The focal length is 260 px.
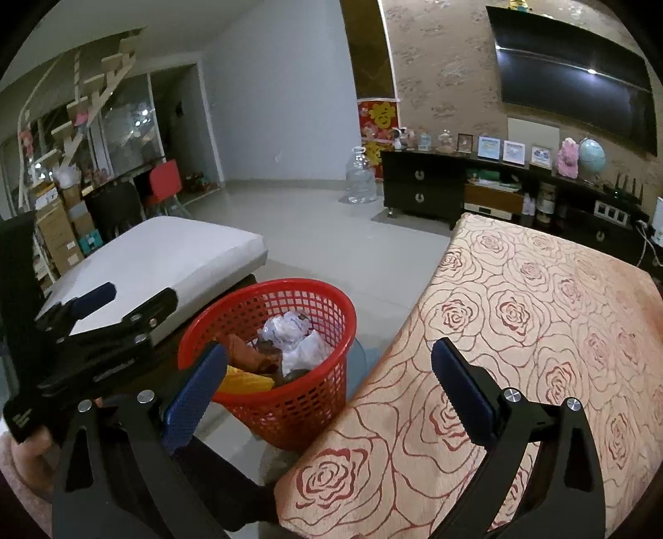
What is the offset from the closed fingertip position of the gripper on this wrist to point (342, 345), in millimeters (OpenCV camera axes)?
(11, 30, 98)

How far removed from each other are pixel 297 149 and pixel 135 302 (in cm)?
233.1

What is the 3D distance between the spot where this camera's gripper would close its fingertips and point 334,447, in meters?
0.156

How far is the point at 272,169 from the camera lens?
8.876 feet

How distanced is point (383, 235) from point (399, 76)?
47.82 inches

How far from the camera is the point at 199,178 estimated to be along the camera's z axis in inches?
140.68

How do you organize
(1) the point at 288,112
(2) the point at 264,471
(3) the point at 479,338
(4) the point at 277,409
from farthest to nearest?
(1) the point at 288,112
(2) the point at 264,471
(3) the point at 479,338
(4) the point at 277,409

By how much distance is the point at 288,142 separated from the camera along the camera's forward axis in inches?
92.86

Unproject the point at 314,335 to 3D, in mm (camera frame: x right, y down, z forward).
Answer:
(-19, 79, 318)

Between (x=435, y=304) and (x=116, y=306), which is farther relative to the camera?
(x=116, y=306)

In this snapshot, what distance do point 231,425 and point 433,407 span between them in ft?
2.044

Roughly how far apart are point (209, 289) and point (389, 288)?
73.6 cm

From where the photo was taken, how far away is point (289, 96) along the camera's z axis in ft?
6.632

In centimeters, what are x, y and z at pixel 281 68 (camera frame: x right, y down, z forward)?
(-47.1, -199.4, 187.5)

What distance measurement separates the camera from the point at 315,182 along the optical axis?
7.894 feet

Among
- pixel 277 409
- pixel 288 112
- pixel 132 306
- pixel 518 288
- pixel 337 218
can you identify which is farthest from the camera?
pixel 288 112

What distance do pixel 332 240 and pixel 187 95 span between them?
3687 mm

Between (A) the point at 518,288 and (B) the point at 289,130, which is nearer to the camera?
(A) the point at 518,288

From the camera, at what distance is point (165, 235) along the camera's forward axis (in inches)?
27.71

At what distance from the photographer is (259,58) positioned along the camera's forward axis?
6.292ft

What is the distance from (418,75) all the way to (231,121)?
2.366 metres

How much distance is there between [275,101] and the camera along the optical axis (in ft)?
7.019

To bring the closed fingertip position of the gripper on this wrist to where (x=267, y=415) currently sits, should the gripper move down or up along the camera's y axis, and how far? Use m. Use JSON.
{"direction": "down", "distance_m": 0.100}

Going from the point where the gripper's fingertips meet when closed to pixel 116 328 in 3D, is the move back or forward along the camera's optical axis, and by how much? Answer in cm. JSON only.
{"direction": "back", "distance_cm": 2.4}

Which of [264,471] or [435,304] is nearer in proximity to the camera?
[435,304]

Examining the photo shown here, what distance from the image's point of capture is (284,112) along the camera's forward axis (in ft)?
7.127

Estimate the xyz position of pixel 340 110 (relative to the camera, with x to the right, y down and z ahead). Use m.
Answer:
(0.091, -1.360, 1.832)
